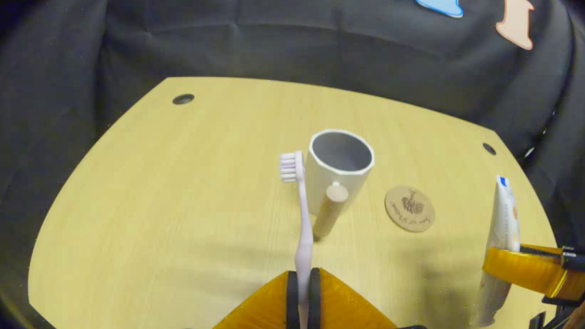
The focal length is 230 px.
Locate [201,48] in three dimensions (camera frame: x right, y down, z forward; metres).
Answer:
(-0.264, -0.389, 0.549)

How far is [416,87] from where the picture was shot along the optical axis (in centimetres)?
57.4

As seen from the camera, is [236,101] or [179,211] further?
[236,101]

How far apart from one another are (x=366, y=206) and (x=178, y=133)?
15.40 inches

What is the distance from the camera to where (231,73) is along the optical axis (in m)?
0.61

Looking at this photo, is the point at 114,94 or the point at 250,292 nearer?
the point at 250,292

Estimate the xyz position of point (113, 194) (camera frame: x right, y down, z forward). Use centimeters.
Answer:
(-30.2, 5.1, 29.4)

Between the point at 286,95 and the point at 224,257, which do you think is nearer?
the point at 224,257

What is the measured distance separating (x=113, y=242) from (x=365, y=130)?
531 mm

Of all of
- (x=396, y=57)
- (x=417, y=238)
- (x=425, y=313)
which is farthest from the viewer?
(x=396, y=57)

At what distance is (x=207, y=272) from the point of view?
232 mm

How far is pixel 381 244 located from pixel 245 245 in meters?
0.18

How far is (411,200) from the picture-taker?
0.35 metres

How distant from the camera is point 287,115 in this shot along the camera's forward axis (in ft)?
1.63

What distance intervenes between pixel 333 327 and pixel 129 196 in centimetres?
35.9

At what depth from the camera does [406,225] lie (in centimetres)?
30.6

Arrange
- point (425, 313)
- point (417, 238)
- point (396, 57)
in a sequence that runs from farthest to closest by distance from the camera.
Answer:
point (396, 57) > point (417, 238) > point (425, 313)

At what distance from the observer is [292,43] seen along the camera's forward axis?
0.52 m

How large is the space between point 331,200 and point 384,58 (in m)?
0.52

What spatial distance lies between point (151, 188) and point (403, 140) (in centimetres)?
51.8

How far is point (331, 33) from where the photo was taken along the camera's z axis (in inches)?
18.99

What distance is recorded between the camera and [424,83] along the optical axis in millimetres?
561

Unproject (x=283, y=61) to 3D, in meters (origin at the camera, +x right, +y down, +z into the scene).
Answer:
(-0.025, -0.323, 0.569)
